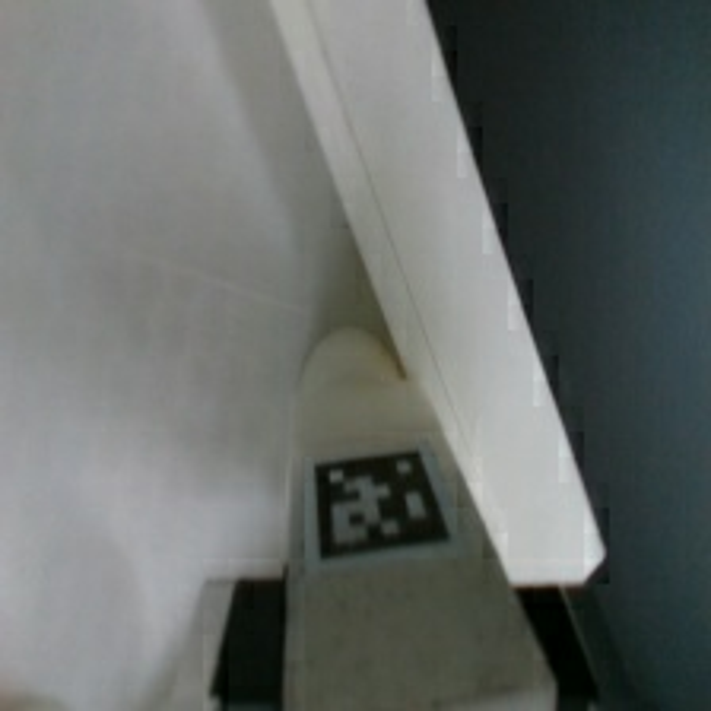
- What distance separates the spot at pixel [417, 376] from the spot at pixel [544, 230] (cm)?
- 5.1 cm.
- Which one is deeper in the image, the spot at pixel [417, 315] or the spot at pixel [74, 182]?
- The spot at pixel [74, 182].
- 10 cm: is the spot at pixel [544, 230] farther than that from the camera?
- Yes.
